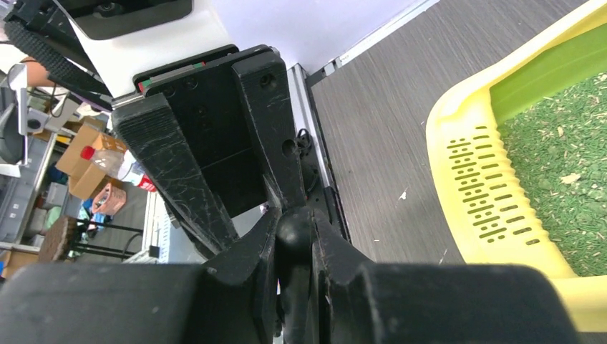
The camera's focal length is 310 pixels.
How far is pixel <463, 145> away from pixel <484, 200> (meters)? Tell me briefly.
The distance is about 0.068 m.

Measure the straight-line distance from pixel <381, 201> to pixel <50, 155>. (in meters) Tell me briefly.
That's roughly 4.179 m.

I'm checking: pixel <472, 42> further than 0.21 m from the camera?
Yep.

